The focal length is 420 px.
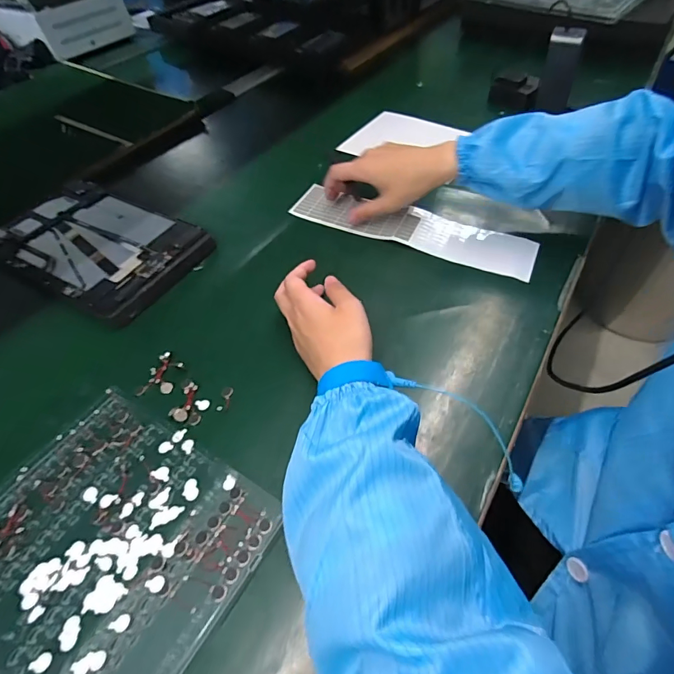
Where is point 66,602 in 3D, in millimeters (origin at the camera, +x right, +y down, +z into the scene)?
(-181, 178, 335)

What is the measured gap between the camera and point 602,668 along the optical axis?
0.34 m

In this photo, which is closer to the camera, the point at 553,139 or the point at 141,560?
the point at 141,560

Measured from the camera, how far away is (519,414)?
1.206 feet

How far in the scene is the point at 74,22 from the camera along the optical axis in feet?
2.98

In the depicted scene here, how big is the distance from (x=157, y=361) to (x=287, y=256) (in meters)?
0.18

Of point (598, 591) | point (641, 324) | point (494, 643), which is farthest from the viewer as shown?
point (641, 324)

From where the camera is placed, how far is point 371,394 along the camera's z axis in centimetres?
32.4

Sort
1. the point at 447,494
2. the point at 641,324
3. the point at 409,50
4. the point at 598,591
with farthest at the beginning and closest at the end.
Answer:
the point at 641,324
the point at 409,50
the point at 598,591
the point at 447,494

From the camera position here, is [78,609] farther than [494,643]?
Yes

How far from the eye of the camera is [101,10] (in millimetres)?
938

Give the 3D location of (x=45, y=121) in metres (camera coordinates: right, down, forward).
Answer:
(-0.493, -0.374, 0.743)

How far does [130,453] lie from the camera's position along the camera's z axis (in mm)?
392

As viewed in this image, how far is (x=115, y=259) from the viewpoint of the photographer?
1.702 feet

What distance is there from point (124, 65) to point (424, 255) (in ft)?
3.12

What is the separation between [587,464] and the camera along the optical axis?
1.528 feet

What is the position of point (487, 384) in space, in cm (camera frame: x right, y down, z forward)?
(14.4, 4.3, 38.7)

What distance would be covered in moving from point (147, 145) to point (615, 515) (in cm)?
79.6

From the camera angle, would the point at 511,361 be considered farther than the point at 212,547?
Yes

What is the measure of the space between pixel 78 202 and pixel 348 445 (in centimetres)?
52.9

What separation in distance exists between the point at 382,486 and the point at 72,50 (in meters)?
1.14

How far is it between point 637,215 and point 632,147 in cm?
8.4

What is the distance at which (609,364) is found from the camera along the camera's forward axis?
4.069 ft
